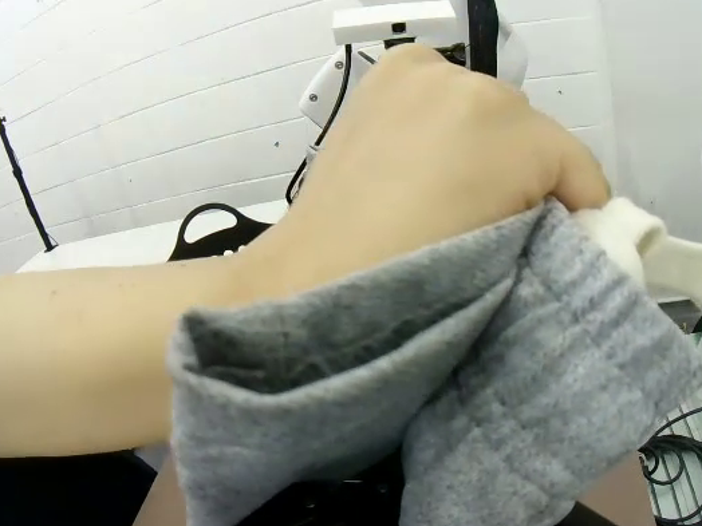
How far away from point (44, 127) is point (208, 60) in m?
0.879

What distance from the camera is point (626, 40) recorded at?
4.516ft

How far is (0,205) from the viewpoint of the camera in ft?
6.726

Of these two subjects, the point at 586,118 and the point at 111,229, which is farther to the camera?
the point at 111,229

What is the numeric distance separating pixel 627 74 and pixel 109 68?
6.425 ft

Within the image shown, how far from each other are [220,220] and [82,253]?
462mm

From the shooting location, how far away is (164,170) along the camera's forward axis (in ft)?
6.059

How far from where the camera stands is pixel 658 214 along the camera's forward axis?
1.633 metres

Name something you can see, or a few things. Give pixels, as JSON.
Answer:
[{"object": "training pants", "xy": [497, 403]}]

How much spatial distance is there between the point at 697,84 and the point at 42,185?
9.232ft

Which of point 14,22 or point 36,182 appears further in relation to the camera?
point 36,182

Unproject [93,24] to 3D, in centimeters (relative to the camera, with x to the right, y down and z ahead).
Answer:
(-101.8, -96.1, 157.7)

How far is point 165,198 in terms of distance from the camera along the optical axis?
1907 millimetres

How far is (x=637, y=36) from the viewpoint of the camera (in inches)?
53.45

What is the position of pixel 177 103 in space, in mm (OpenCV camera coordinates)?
(-661, -616, 1712)

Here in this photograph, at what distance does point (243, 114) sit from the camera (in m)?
1.707

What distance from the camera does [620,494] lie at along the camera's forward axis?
399mm
